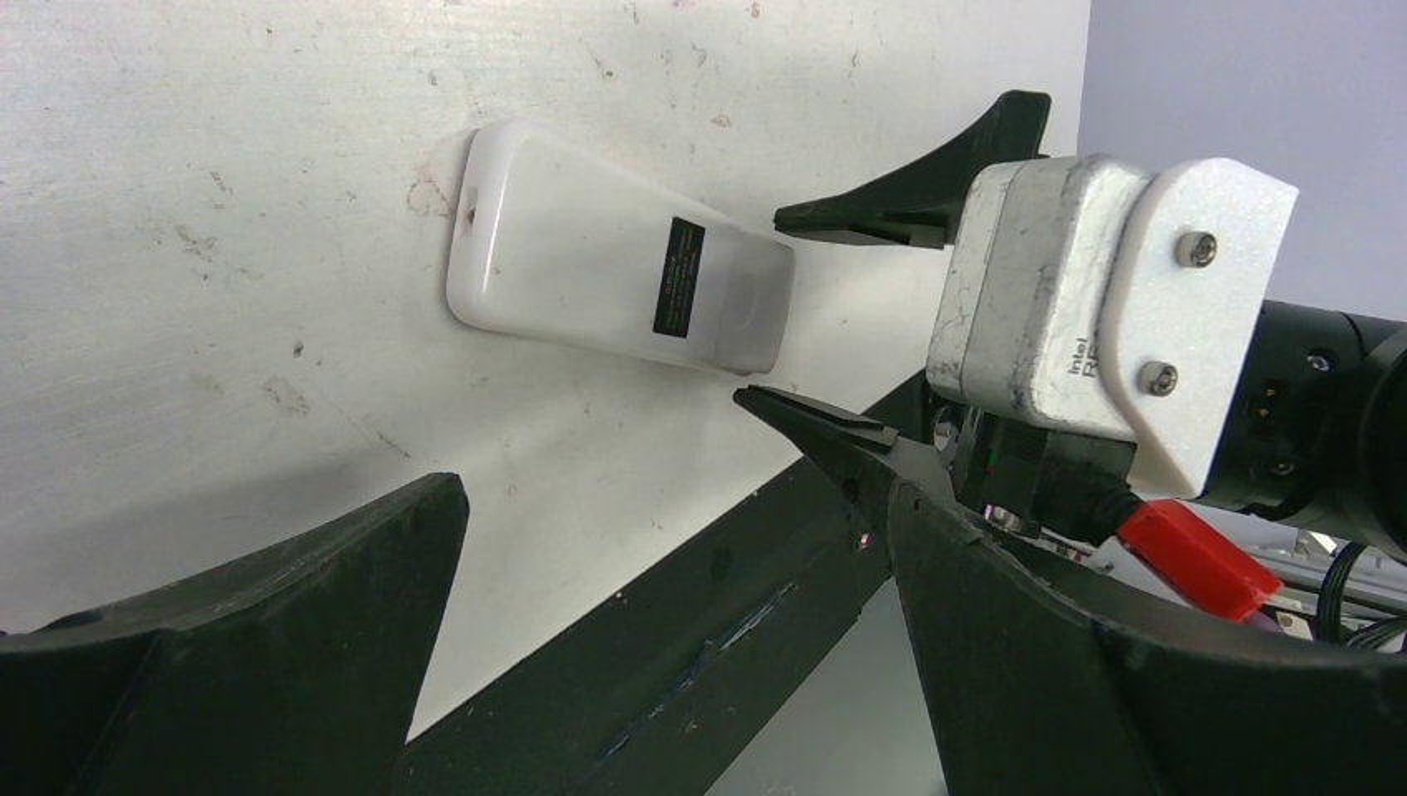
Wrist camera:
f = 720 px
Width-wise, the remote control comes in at 2.0 inches.
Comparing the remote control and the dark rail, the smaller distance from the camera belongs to the remote control.
